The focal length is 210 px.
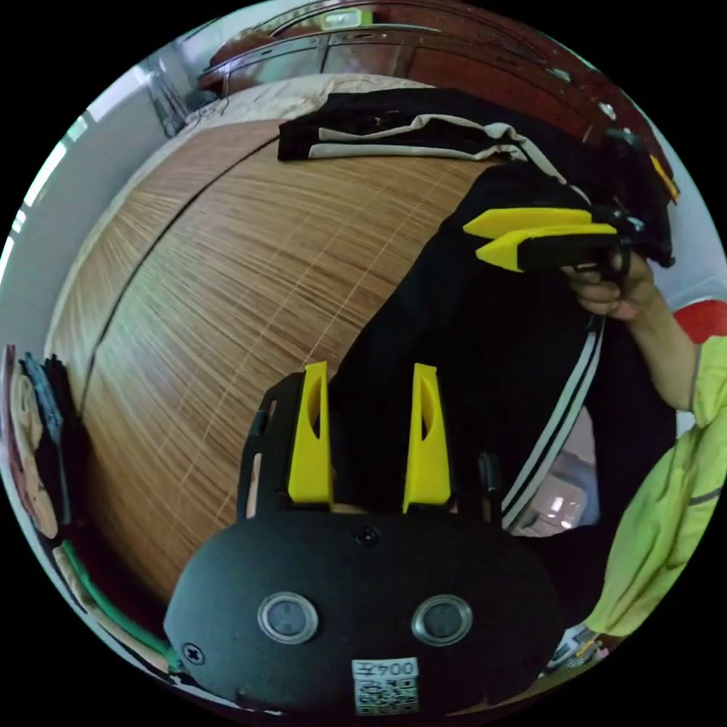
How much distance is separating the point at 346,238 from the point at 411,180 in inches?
7.01

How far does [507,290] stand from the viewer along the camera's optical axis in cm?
21.1

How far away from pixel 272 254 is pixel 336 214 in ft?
0.35

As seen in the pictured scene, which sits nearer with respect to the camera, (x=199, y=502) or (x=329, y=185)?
(x=199, y=502)

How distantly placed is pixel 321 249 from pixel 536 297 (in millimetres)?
283

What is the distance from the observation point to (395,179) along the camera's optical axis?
0.885 feet

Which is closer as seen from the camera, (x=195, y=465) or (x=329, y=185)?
(x=195, y=465)

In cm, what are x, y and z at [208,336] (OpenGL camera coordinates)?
(-21.0, 4.4, -23.3)

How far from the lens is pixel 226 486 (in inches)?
8.16

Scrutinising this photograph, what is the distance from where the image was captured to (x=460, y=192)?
266 millimetres

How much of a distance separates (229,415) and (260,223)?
0.28 meters

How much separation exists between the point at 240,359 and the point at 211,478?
6.27 inches

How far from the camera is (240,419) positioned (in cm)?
22.0

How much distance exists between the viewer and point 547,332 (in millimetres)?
204

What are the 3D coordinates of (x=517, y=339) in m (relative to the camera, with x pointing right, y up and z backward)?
(0.170, 0.035, -0.206)

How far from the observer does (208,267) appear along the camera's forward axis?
24.7cm

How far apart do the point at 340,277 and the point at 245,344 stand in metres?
0.14

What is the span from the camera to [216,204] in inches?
10.49

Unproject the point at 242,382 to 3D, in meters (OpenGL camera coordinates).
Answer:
(-0.148, -0.014, -0.226)

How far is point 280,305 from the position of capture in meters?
0.24
